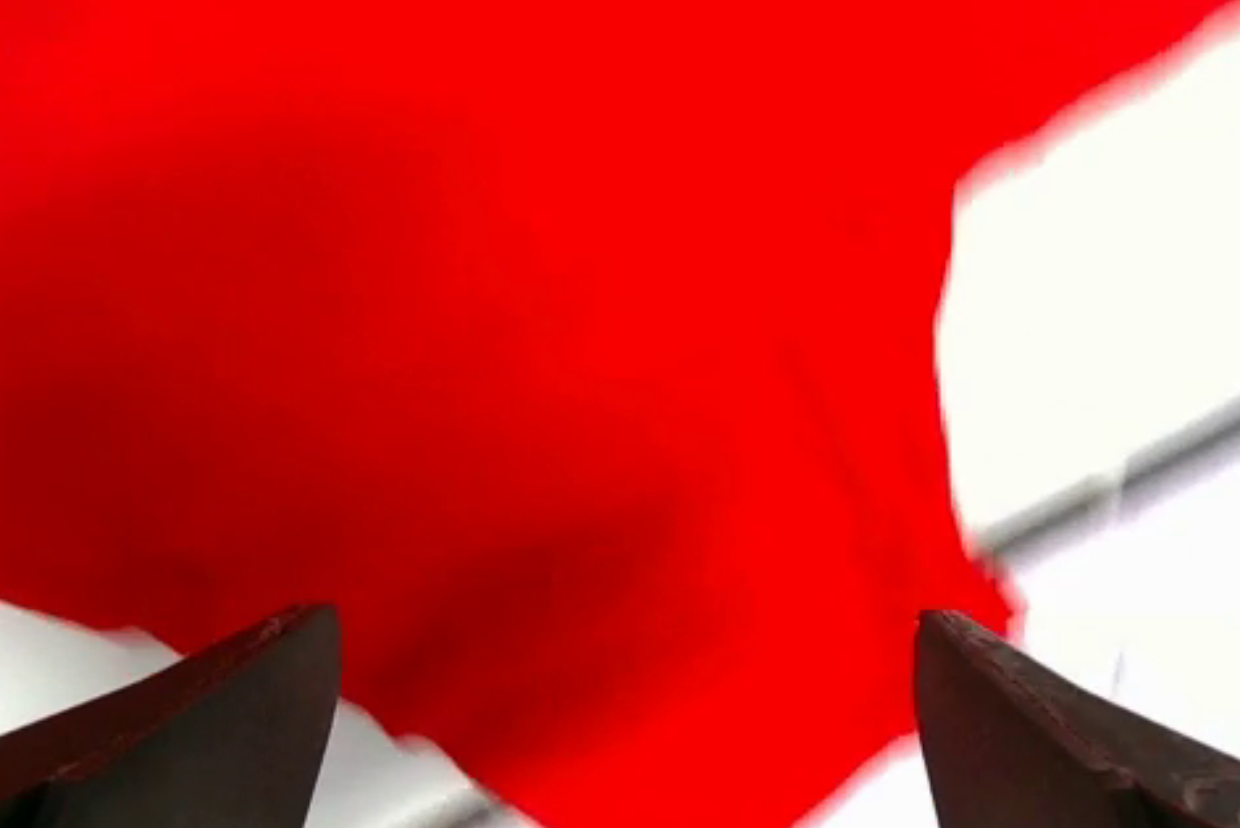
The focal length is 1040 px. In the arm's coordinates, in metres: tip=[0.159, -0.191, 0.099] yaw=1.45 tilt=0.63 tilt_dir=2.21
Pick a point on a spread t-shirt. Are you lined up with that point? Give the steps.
Spread t-shirt: at (445, 322)
Spot straight below the gripper: (450, 437)
Offset right in the image ≈ 0.001 m
Offset up in the image ≈ 0.025 m
Image right, in the arm's axes = (cos(yaw), sin(yaw)) = (cos(1.45), sin(1.45)) = (0.121, 0.993)
Image up, in the arm's axes = (-sin(yaw), cos(yaw)) = (-0.993, 0.121)
Move = offset right × image right + offset up × image up = 0.001 × (0.121, 0.993) + 0.025 × (-0.993, 0.121) = (-0.025, 0.004) m
New position = tip + move = (0.159, -0.191) + (-0.025, 0.004) = (0.134, -0.187) m
Length of the move = √((-0.025)² + 0.004²) = 0.025 m
Lined up (within 0.02 m)? 0.025 ≥ 0.02, so no
